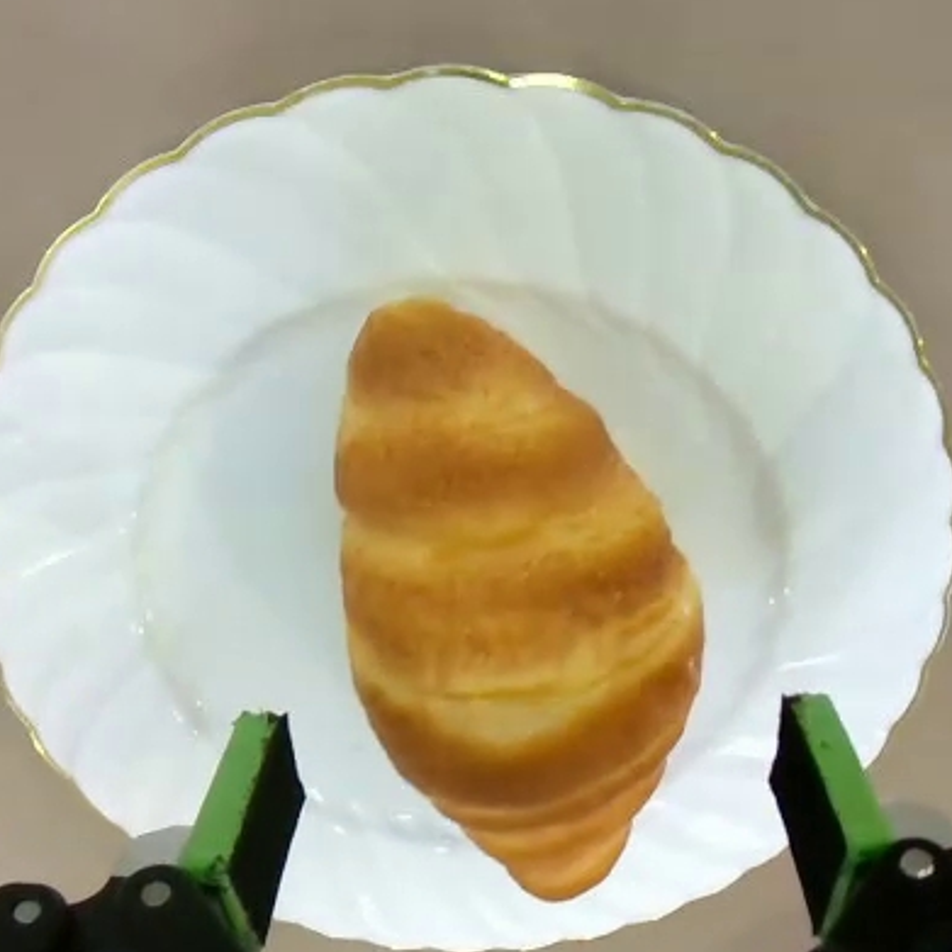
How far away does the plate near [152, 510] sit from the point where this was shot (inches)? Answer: 6.9 in
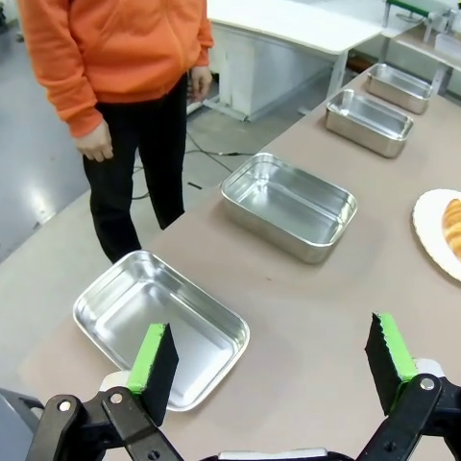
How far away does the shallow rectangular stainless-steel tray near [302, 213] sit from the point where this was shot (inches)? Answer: 21.4 in
